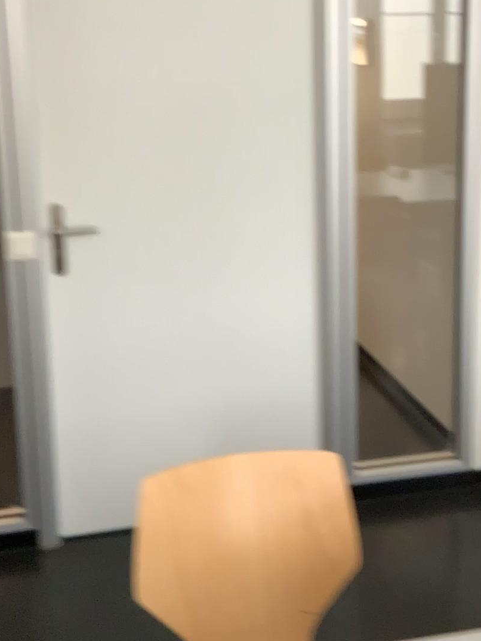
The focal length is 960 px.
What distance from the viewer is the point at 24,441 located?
3195 mm

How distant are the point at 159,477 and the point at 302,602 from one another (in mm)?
369

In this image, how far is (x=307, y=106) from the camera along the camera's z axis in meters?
3.07

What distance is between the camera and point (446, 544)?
3190 mm

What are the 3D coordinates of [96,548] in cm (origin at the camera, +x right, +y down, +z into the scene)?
(-46, 73, 324)

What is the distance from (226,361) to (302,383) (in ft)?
0.92

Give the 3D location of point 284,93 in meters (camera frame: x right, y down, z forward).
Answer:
(0.14, -0.73, 3.05)

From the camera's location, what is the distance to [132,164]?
9.93ft

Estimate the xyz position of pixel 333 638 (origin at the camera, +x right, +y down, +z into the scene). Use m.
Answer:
(0.25, 0.83, 2.62)

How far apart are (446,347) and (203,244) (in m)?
1.28

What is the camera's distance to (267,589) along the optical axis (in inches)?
75.9

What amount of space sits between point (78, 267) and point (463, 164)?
1.49 metres

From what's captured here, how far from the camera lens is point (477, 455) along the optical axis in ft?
12.0

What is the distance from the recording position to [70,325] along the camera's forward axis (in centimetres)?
312

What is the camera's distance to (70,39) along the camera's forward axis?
2879mm

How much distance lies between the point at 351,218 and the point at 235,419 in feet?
5.50

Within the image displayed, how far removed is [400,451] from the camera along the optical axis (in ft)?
12.9
